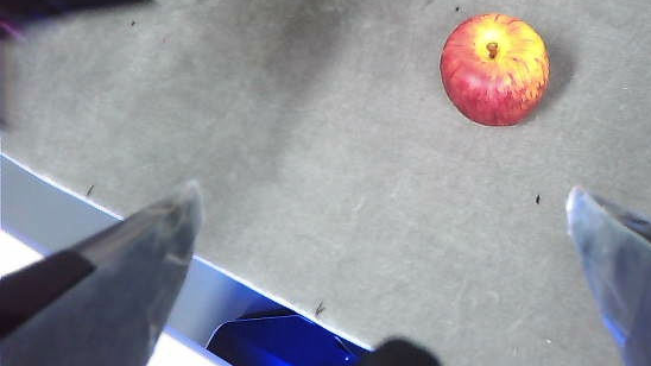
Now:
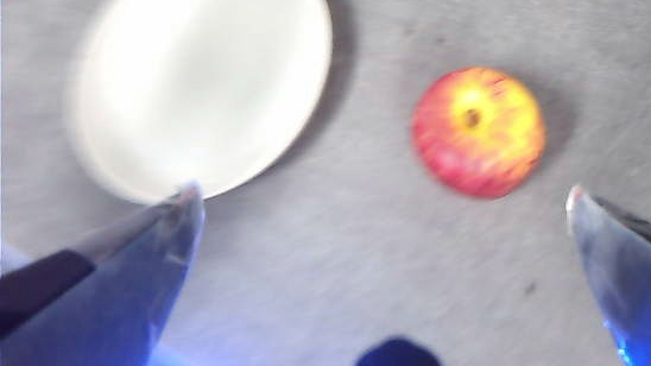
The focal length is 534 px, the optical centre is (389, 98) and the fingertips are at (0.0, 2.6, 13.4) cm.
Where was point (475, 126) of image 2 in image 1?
[494, 56]
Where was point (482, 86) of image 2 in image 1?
[500, 24]
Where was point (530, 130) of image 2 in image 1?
[539, 57]
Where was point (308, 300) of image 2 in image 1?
[345, 215]
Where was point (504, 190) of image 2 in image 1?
[516, 116]
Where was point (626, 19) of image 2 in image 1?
out of view
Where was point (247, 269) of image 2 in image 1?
[291, 192]
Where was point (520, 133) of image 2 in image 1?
[532, 59]
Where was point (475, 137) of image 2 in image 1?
[494, 63]
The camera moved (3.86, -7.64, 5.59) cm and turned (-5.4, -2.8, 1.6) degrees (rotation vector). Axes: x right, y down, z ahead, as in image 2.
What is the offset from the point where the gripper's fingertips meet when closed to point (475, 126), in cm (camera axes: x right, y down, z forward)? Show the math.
In image 1: (494, 56)
Lens distortion: small
Corrected for the turn = (494, 56) rotated by (5.4, 2.8, -1.6) degrees = (521, 1)
Disparity in y = 1 - 126 = -125 px
Pixels from centre = 1 - 98 = -97 px
Depth = (focal length * move down - pixels from centre * move ahead) / disparity = (534 * (-7.64) - (-97) * 5.59) / (-125) = (-4079.76 - (-542.23)) / (-125) = -3537.53 / (-125) = 28.3 cm
Right of the camera = (x - centre x) * depth / focal length = (475 - 389) * 28.3 / 534 = 4.6 cm
Down from the camera = (y - centre y) * depth / focal length = (126 - 98) * 28.3 / 534 = 1.5 cm
Offset = (right, down, depth) - fingertips = (4.6, 1.5, 28.3) - (0.0, 2.6, 13.4) = (4.6, -1.1, 14.9) cm
Between the fingers? no
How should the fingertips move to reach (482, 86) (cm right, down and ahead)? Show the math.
In image 1: (500, 24)
Lens distortion: small
Corrected for the turn = (500, 24) rotated by (5.4, 2.8, -1.6) degrees = (527, -33)
Disparity in y = -33 - 86 = -119 px
Pixels from centre = -33 - 98 = -131 px
Depth = (focal length * move down - pixels from centre * move ahead) / disparity = (534 * (-7.64) - (-131) * 5.59) / (-119) = (-4079.76 - (-732.29)) / (-119) = -3347.47 / (-119) = 28.1 cm
Right of the camera = (x - centre x) * depth / focal length = (482 - 389) * 28.1 / 534 = 4.9 cm
Down from the camera = (y - centre y) * depth / focal length = (86 - 98) * 28.1 / 534 = -0.6 cm
Offset = (right, down, depth) - fingertips = (4.9, -0.6, 28.1) - (0.0, 2.6, 13.4) = (4.9, -3.2, 14.7) cm
Between the fingers? no
